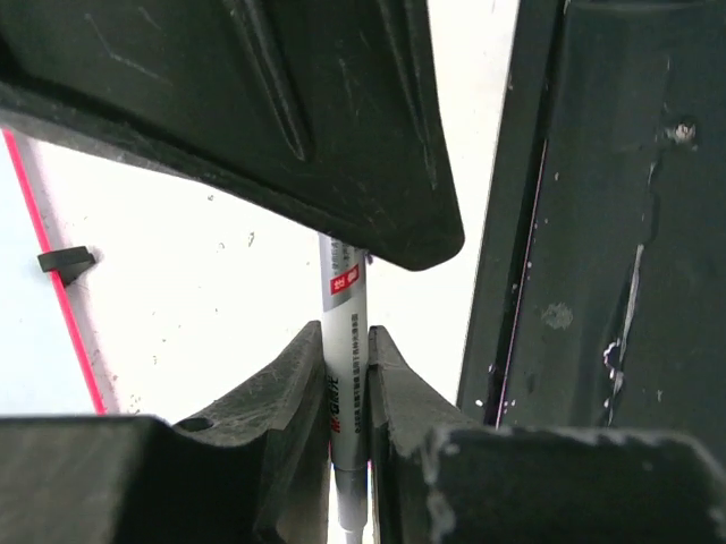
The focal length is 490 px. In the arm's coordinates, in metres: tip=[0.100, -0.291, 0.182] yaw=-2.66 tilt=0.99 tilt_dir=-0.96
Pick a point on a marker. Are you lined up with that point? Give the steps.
Marker: at (344, 328)
Going straight down, the gripper lands at: (412, 327)
Error right in the picture ~ 0.009 m (measured in the arm's xy plane; from this camera angle, the point appears left of the landing spot)
Error up in the picture ~ 0.002 m
Picture right, in the arm's axes = (cos(yaw), sin(yaw)) = (cos(-2.66), sin(-2.66)) = (-0.886, -0.463)
Picture up, in the arm's axes = (-sin(yaw), cos(yaw)) = (0.463, -0.886)
Move = error right * picture right + error up * picture up = 0.009 * (-0.886, -0.463) + 0.002 * (0.463, -0.886) = (-0.007, -0.006) m
New position = tip + move = (0.100, -0.291) + (-0.007, -0.006) = (0.093, -0.297) m
Distance to move = sqrt((-0.007)**2 + (-0.006)**2) = 0.009 m
Lined up (within 0.02 m)? 0.009 < 0.02, so yes
